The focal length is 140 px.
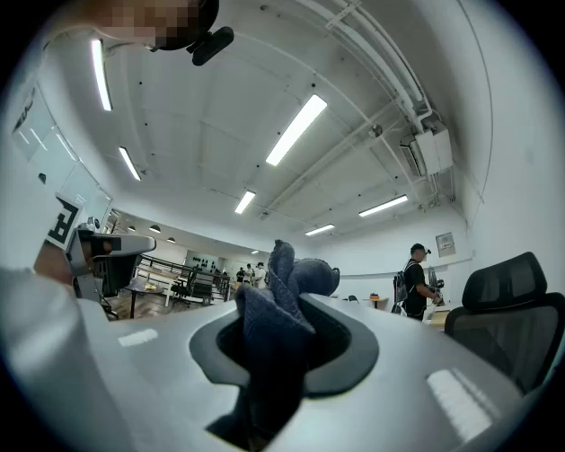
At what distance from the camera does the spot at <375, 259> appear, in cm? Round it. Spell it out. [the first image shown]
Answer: Three hundred seventy-three centimetres
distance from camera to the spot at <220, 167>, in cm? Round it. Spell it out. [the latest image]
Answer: Three hundred twenty-five centimetres
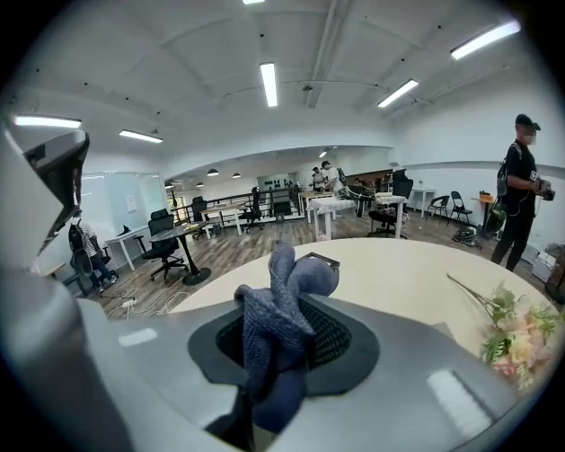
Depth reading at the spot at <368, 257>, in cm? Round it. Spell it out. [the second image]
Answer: Thirty-nine centimetres
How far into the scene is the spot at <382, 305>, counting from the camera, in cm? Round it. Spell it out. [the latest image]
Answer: Twenty-one centimetres
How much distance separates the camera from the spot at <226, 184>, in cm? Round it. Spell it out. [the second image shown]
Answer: Five hundred fifty-five centimetres
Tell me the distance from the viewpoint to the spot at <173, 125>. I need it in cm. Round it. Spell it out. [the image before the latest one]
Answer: Two hundred seven centimetres
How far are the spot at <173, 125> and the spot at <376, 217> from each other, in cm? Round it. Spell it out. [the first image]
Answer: Five hundred ninety-seven centimetres
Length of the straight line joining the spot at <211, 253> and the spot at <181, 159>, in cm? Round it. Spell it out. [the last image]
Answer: Three hundred fifty-three centimetres
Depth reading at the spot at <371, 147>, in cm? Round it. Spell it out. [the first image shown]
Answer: Two hundred eight centimetres
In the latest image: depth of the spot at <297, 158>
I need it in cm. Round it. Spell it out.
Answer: Five hundred twenty-two centimetres
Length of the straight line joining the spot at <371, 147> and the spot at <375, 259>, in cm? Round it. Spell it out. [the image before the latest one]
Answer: Three hundred twenty-seven centimetres
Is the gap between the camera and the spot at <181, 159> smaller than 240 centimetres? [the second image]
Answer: Nope
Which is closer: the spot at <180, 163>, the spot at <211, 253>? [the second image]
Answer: The spot at <211, 253>
